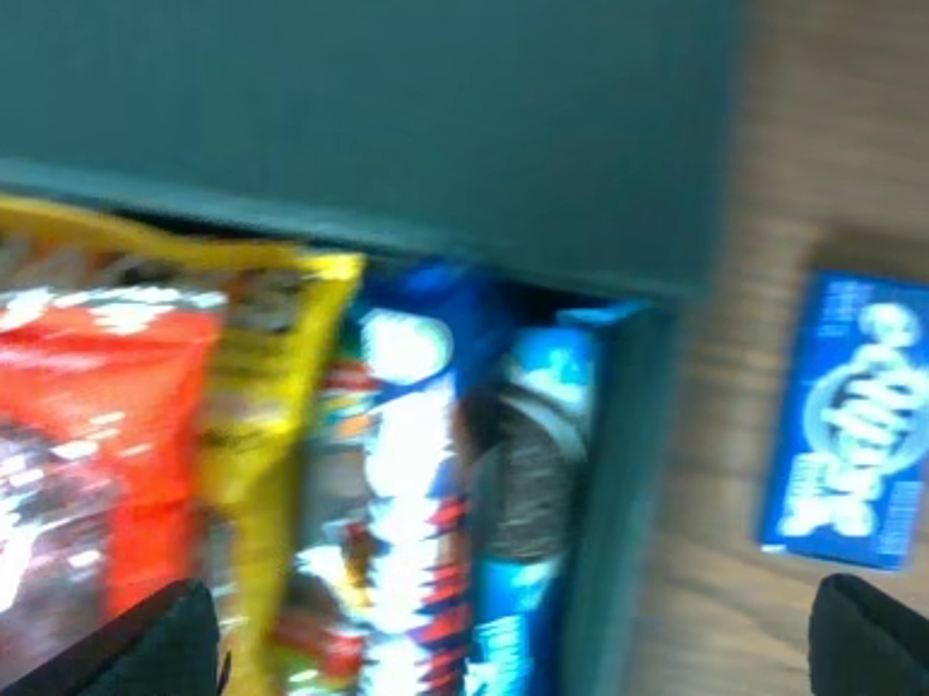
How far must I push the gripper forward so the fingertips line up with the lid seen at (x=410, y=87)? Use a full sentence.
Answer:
Only counting the approach direction, the lid seen at (x=410, y=87) is forward of the fingertip plane by 9.6 cm.
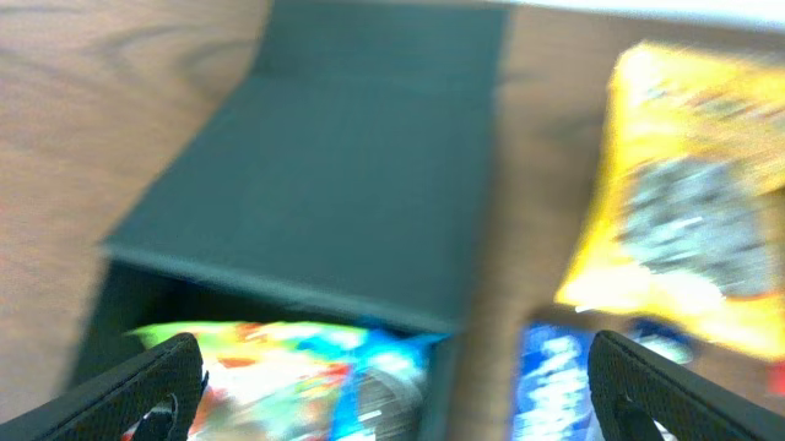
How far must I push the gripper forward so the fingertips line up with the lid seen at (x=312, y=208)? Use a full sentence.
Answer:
Only counting the approach direction, the lid seen at (x=312, y=208) is forward of the fingertip plane by 13.4 cm.
